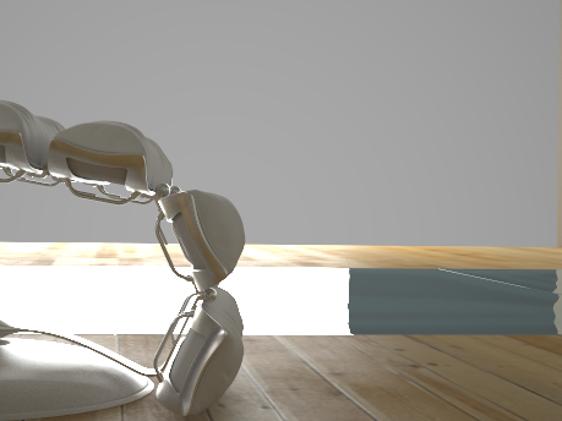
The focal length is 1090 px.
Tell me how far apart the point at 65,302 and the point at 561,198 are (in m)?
5.42

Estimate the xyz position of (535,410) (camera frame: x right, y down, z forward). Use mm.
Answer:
(354, 279, 1543)

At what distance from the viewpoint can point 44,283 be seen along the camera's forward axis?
3677 millimetres

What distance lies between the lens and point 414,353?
2112mm

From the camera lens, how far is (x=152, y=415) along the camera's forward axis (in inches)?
56.8

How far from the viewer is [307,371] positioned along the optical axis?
73.0 inches

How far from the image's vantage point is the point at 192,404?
137 centimetres

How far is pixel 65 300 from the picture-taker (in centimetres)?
306

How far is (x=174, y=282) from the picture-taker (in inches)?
151

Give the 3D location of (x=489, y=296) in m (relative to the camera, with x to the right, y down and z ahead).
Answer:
(0.65, 0.27, 3.45)

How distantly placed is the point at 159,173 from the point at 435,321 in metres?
1.25

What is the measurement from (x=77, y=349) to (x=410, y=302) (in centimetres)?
165

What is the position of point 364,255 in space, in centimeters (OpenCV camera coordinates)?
(46, 25, 612)

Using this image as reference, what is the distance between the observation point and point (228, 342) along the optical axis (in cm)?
138

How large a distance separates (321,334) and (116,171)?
1.08m

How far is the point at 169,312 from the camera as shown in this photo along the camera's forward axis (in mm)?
2778

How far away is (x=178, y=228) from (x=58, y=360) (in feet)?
1.02
